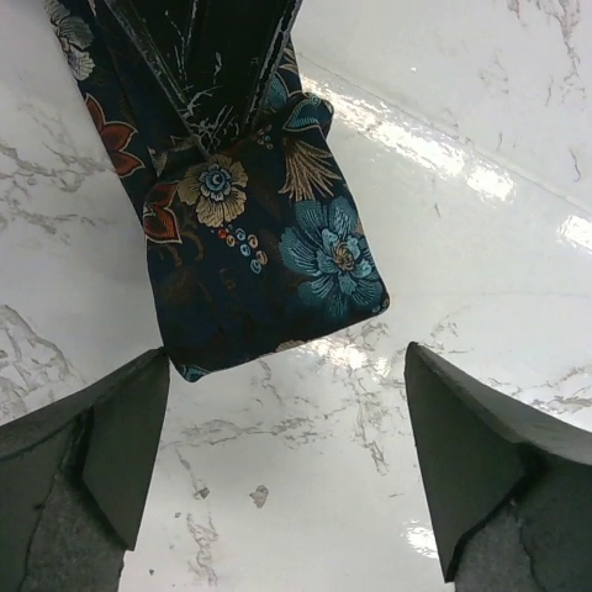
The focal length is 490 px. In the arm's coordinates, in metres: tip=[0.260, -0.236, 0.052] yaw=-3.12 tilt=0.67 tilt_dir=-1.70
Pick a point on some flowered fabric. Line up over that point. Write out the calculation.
Flowered fabric: at (260, 259)
Spot straight below the gripper: (274, 321)
Offset right in the image: about -0.008 m
Offset up in the image: about 0.034 m
Image right, in the arm's axes = (cos(yaw), sin(yaw)) = (cos(-3.12), sin(-3.12)) = (-1.000, -0.022)
Image up, in the arm's axes = (-sin(yaw), cos(yaw)) = (0.022, -1.000)
Move = offset right * image right + offset up * image up = -0.008 * (-1.000, -0.022) + 0.034 * (0.022, -1.000) = (0.009, -0.034) m
New position = tip + move = (0.260, -0.236) + (0.009, -0.034) = (0.269, -0.270) m
Distance to move = sqrt(0.009^2 + (-0.034)^2) = 0.035 m
Lined up before the move (within 0.02 m)? 0.035 >= 0.02, so no
